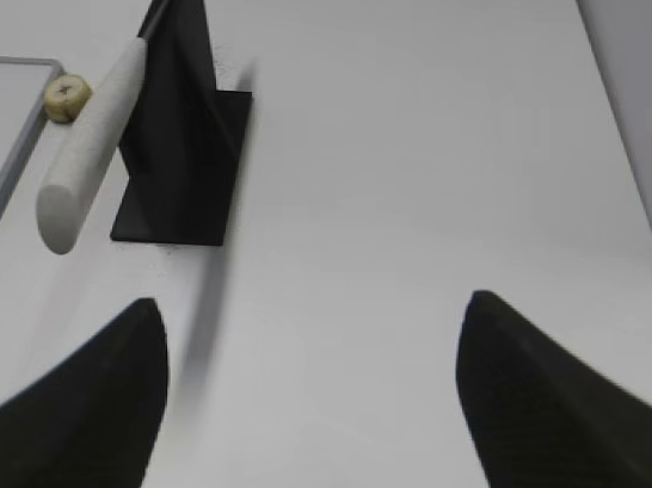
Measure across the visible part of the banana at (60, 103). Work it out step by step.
Physical size: about 4.2 cm
Opposite edges: (50, 119), (79, 76)
Size in pixels = sqrt((79 - 50)^2 + (119 - 76)^2) = 52 px
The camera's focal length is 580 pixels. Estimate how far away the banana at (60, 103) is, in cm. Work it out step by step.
Distance = focal length * physical size / size in pixels = 580 * 4.2 / 52 = 46.8 cm
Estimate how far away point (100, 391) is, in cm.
8.4
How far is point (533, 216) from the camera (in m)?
0.43
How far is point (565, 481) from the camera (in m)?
0.08
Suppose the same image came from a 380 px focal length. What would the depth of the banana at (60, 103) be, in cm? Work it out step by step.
Distance = focal length * physical size / size in pixels = 380 * 4.2 / 52 = 30.7 cm
